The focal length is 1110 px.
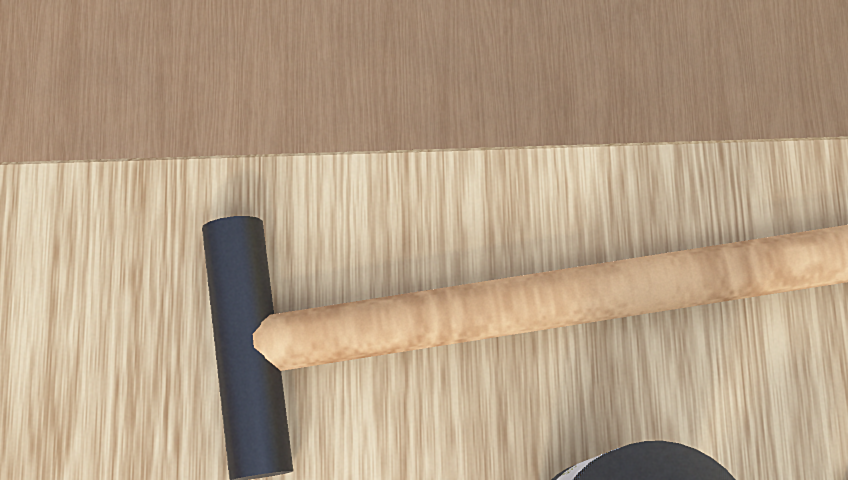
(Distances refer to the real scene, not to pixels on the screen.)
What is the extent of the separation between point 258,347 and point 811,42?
1.166 m

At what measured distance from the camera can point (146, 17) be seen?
146.6 cm

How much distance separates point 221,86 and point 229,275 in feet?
3.306

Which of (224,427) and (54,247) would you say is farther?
(54,247)

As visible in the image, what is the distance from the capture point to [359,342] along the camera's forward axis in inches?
18.39

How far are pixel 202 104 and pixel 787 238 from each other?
1.071m

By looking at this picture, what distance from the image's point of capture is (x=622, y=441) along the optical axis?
47.8 cm

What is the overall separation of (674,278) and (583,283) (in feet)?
0.126

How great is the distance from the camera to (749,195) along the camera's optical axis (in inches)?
19.79

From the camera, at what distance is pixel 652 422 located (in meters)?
0.479

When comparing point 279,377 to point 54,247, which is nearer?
point 279,377

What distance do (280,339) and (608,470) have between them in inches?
7.09

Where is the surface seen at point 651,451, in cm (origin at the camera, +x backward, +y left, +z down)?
(-33.1, -6.8, 6.3)

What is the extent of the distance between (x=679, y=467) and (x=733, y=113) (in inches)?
46.02

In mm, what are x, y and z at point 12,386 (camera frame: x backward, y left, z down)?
(-489, 181, 65)

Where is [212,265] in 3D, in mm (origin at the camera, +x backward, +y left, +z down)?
(-477, 91, 11)

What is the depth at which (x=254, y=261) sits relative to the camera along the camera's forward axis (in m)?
0.477

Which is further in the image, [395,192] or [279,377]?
[395,192]

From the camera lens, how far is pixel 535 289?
0.469 meters

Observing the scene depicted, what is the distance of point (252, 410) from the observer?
1.503ft

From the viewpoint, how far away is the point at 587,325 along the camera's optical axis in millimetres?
490
